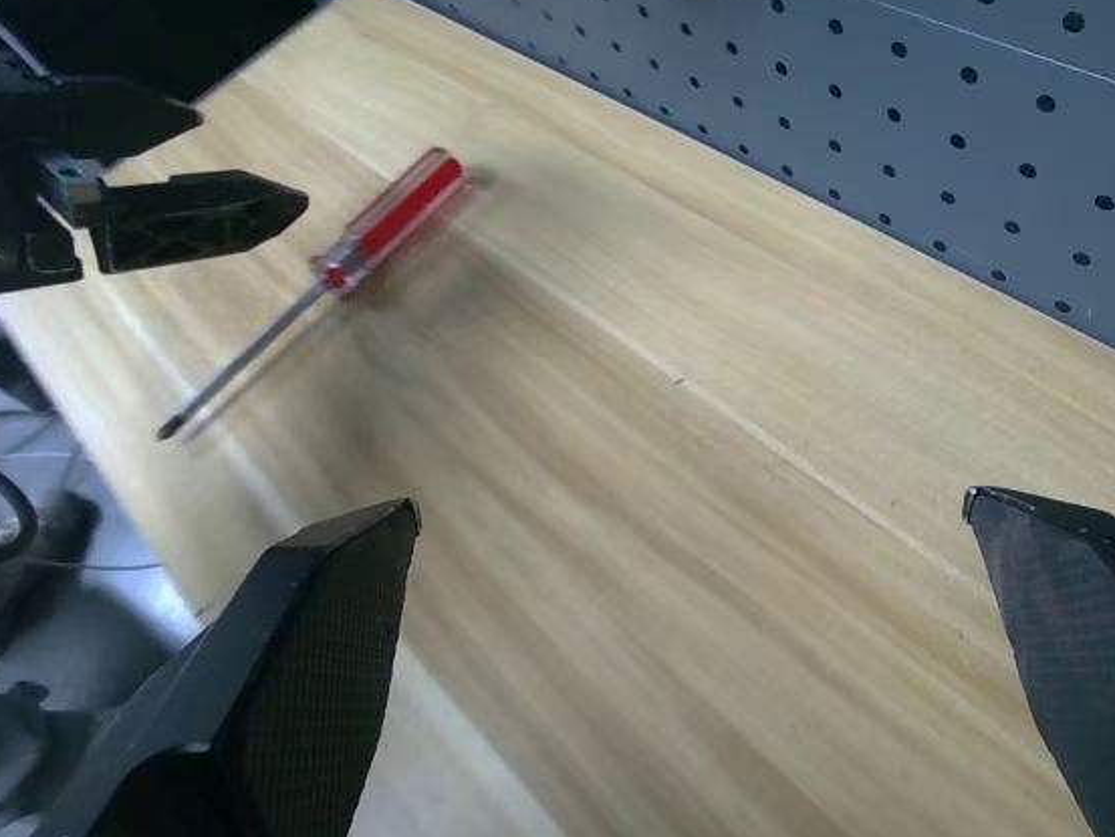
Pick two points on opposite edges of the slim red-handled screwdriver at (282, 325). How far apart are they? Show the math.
Physical span ≈ 17.8 cm
Endpoints: (165, 438), (455, 160)
Span in pixels = √((455 − 165)² + (438 − 160)²) = 402 px
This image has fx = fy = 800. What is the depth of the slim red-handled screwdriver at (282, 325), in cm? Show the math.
Depth = focal length × physical span / span in pixels = 800 × 17.8 / 402 = 35.4 cm
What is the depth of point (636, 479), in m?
0.283
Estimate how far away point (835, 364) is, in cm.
28.7
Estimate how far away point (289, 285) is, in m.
0.373
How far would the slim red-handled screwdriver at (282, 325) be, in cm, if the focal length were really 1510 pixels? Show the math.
Depth = focal length × physical span / span in pixels = 1510 × 17.8 / 402 = 66.9 cm
